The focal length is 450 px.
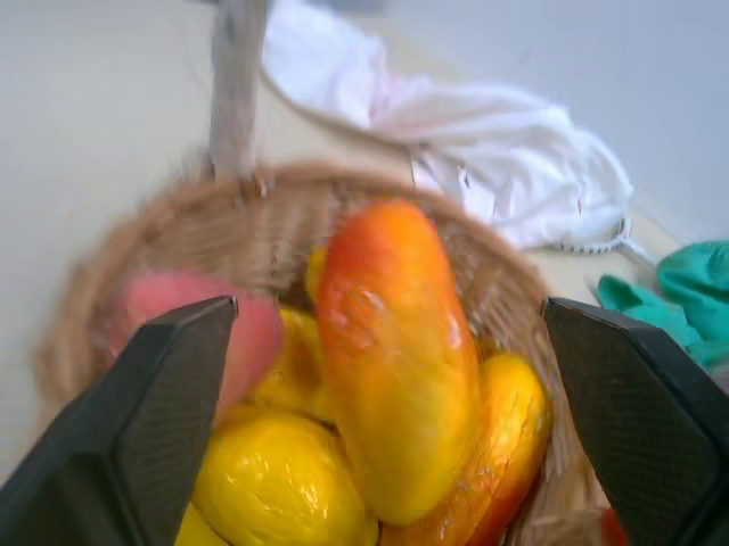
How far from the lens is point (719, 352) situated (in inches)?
11.95

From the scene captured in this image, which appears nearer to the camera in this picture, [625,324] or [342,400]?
[625,324]

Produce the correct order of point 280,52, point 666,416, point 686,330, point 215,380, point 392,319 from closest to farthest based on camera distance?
1. point 666,416
2. point 215,380
3. point 392,319
4. point 686,330
5. point 280,52

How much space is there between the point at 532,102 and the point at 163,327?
40.5cm

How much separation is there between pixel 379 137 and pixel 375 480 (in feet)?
1.18

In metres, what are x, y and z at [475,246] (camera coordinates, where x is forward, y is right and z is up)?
(0.231, 0.060, 0.013)

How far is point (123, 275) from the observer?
15.1cm

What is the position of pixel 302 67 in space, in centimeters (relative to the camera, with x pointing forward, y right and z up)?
(48.3, -6.0, 22.1)

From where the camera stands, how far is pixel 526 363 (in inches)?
7.91

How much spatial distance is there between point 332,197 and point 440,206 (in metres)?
0.05

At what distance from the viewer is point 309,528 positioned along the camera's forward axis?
143 millimetres

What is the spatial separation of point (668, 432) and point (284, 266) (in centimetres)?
20.1

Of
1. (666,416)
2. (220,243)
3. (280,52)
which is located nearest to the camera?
(666,416)

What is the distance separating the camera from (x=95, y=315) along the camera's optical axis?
0.14m

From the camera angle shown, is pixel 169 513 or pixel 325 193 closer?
pixel 169 513

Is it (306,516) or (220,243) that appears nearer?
(306,516)

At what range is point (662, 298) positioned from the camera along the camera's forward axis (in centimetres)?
39.9

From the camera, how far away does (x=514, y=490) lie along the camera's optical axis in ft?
0.55

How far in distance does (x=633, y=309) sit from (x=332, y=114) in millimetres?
326

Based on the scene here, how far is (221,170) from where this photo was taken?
0.597 ft

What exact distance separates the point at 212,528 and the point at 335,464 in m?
0.04

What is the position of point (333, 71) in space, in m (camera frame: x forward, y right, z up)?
(0.477, -0.026, 0.214)

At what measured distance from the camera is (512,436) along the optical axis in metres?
0.17
